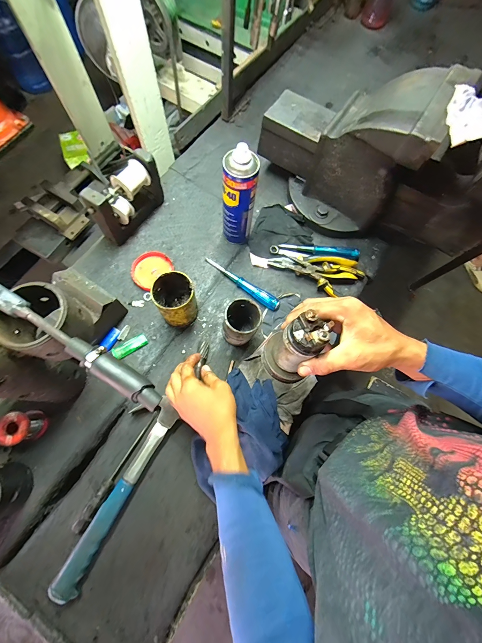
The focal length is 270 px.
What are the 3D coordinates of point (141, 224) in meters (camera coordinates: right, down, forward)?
(-0.243, -0.234, 0.654)

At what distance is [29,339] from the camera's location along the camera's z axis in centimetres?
38.0

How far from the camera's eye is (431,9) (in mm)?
1029

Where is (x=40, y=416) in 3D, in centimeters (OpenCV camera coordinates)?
(-37.4, 17.7, 50.1)

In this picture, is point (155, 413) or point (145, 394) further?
point (155, 413)

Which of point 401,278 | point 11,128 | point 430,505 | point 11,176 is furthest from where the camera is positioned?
point 11,176

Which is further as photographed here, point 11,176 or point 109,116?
point 11,176

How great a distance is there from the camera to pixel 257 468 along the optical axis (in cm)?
48.9

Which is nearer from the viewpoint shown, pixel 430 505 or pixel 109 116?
pixel 430 505

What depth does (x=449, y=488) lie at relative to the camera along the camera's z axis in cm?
21.9

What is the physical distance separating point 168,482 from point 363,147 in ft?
2.332

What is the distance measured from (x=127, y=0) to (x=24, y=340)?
0.714 metres

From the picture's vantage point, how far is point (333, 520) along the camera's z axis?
0.992ft

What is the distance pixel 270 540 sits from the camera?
0.338 metres

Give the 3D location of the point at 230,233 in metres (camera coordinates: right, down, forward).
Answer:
(-0.024, -0.202, 0.615)

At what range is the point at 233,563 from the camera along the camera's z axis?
1.036ft

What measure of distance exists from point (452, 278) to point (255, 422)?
175.6cm

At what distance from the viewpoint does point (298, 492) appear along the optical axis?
407 mm

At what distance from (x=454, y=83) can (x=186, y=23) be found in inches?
45.42

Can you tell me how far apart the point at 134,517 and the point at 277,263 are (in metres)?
0.579

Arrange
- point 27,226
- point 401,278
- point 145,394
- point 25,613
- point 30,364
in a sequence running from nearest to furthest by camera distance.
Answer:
point 145,394 → point 30,364 → point 25,613 → point 27,226 → point 401,278

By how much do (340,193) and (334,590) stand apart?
2.174 feet

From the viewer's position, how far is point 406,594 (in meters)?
0.181
